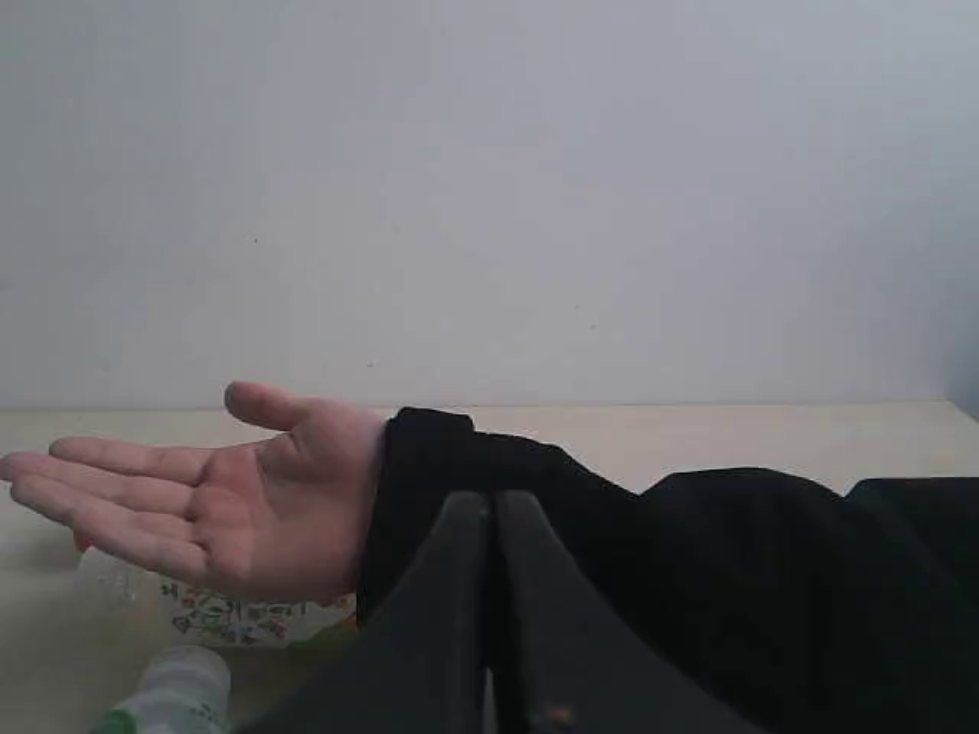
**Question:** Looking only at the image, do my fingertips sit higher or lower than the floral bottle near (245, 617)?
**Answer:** higher

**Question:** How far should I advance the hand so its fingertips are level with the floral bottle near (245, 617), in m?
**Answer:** 0.23 metres

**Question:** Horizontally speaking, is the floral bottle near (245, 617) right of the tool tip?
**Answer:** no

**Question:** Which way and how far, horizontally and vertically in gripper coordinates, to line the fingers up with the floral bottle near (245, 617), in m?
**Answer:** left 0.13 metres, down 0.21 metres

